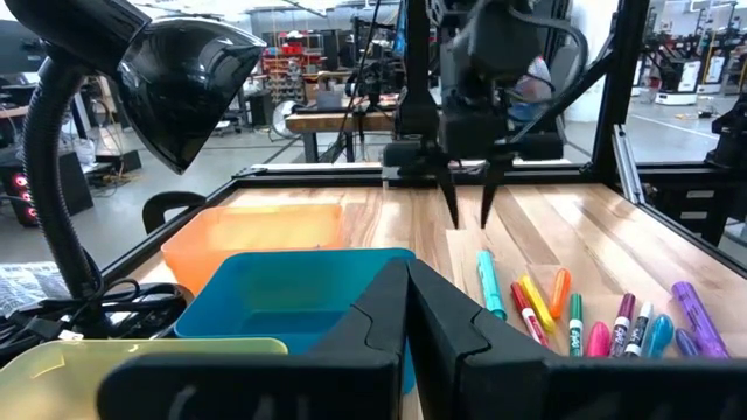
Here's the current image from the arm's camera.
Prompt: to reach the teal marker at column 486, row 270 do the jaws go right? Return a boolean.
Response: True

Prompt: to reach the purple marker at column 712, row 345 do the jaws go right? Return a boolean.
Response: True

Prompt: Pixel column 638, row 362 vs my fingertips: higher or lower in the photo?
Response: Lower.

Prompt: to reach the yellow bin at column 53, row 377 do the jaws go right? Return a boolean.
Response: False

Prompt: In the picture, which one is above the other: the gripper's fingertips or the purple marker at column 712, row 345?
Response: The gripper's fingertips.

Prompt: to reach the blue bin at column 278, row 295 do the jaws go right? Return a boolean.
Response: False

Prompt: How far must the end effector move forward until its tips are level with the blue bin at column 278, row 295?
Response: Approximately 24.8 cm.

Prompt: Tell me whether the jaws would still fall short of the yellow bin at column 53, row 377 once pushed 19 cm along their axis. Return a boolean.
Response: False

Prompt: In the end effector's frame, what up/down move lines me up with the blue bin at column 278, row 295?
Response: 16.2 cm down.

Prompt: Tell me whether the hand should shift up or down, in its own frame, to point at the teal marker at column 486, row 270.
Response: Down.

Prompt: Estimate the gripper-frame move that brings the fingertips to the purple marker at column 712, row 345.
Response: 26.6 cm right; 15.2 cm down; 15.7 cm forward.

